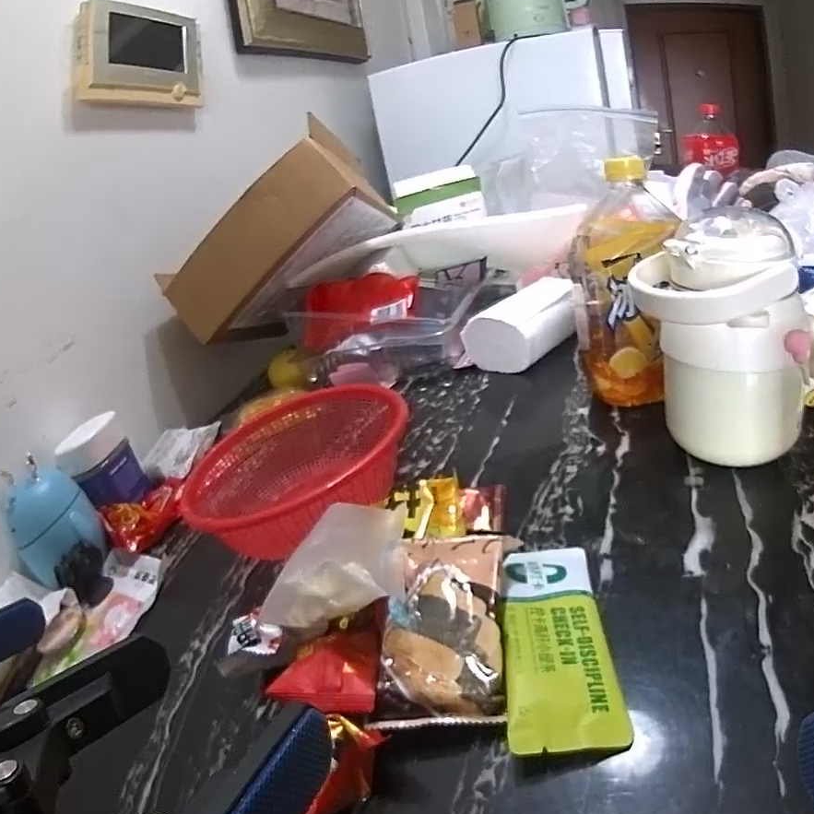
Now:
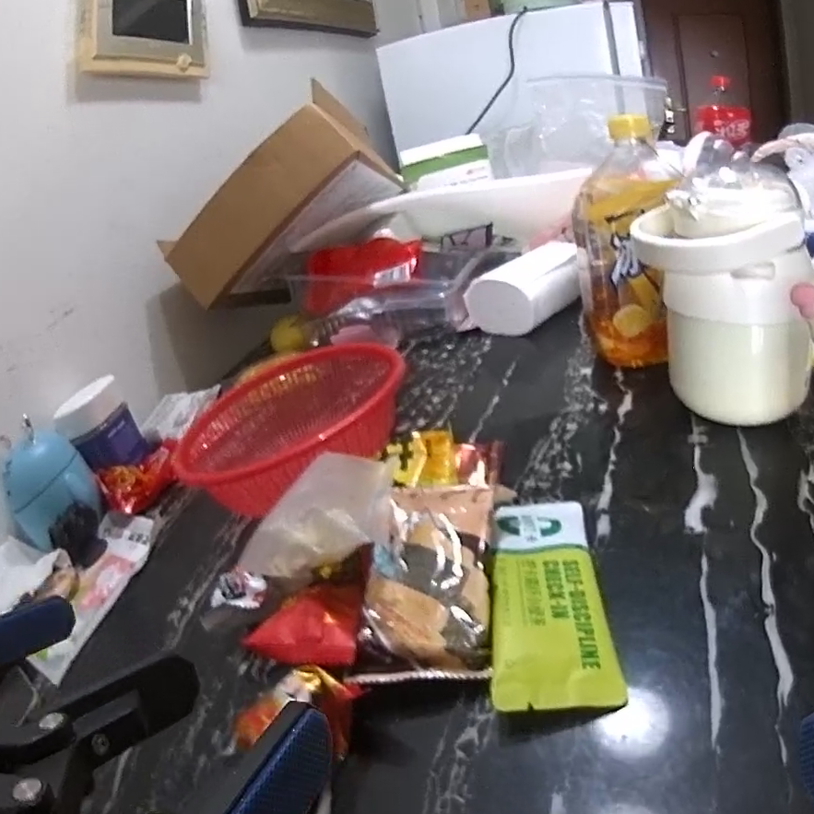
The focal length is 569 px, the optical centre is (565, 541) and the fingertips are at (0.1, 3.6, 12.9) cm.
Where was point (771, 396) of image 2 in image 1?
[764, 440]
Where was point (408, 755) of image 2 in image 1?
[426, 795]
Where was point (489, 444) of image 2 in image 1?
[492, 488]
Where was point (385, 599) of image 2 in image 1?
[401, 649]
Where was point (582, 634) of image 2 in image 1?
[590, 679]
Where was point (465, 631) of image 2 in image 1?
[479, 679]
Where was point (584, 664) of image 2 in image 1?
[594, 708]
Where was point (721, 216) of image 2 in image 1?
[717, 265]
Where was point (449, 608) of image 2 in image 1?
[463, 657]
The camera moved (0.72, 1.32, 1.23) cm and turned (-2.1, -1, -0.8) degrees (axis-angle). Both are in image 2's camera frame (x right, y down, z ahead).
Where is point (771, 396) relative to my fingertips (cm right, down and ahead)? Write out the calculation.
Match in image 1: (764, 440)
Lens distortion: too large to triangulate
Depth by eye ≈ 32.5 cm
Right of the camera ≈ 12.6 cm
Down from the camera ≈ -8.9 cm
Offset = (right, down, depth) - fingertips = (12.6, -8.9, 32.5) - (0.1, 3.6, 12.9) = (12.5, -12.5, 19.6) cm
Would closing now pinch that exact spot? no
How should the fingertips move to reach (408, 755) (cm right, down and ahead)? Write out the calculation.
Match in image 1: (426, 795)
Lens distortion: noticeable, but triangulation still works here
Corrected for the turn = (426, 795) rotated by (2.1, 1, 0.8) degrees = (435, 768)
Disparity in x = 435 - 408 = 27 px
Pixels from centre = 435 - 565 = -130 px
Depth = (focal length · move right - pixels from centre · move ahead) / disparity = (569 · 0.72 - (-130) · 1.23) / 27 = (409.68 - (-159.9)) / 27 = 569.58 / 27 = 21.1 cm
Right of the camera ≈ -6.3 cm
Down from the camera ≈ 8.6 cm
Offset = (right, down, depth) - fingertips = (-6.3, 8.6, 21.1) - (0.1, 3.6, 12.9) = (-6.4, 5.0, 8.2) cm
Would closing now pinch that exact spot? no
